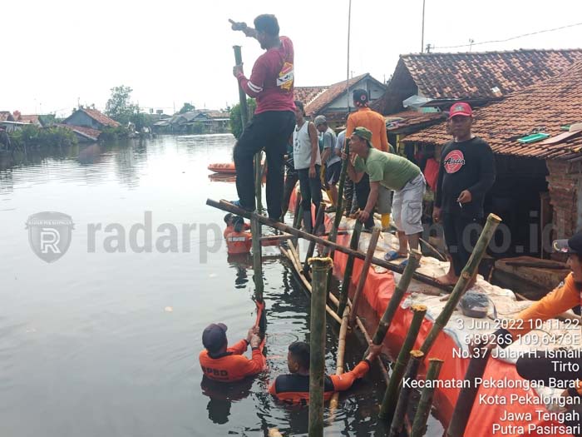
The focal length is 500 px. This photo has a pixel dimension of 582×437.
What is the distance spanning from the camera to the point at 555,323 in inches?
173

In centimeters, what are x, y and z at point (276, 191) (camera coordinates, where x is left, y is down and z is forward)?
(18, -34, 630)

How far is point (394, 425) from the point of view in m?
4.02

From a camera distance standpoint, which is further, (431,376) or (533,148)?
(533,148)

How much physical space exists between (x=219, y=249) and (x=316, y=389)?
947 cm

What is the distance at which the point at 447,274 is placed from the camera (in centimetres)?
588

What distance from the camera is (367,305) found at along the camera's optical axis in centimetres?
748

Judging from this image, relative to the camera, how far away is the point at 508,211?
981cm

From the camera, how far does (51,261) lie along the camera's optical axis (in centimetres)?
1178

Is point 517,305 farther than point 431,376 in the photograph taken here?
Yes

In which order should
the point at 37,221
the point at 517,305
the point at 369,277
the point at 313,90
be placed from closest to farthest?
the point at 517,305 < the point at 369,277 < the point at 37,221 < the point at 313,90

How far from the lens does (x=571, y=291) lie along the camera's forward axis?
131 inches

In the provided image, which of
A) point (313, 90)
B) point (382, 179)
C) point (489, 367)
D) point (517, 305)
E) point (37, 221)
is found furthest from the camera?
point (313, 90)

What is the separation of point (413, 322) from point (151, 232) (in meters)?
11.9

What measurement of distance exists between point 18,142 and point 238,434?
52.5m

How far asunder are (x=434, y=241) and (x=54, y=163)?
3457cm

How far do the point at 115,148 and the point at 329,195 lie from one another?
4871cm

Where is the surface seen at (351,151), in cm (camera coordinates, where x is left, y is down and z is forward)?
(-83, -92, 691)

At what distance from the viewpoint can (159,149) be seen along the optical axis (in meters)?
53.0

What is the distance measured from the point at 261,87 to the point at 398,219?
2451 millimetres

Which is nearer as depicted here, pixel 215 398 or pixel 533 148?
pixel 215 398

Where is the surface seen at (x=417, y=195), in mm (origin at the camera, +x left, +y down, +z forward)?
(-1584, -291, 6273)

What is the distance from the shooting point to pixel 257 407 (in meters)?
5.26
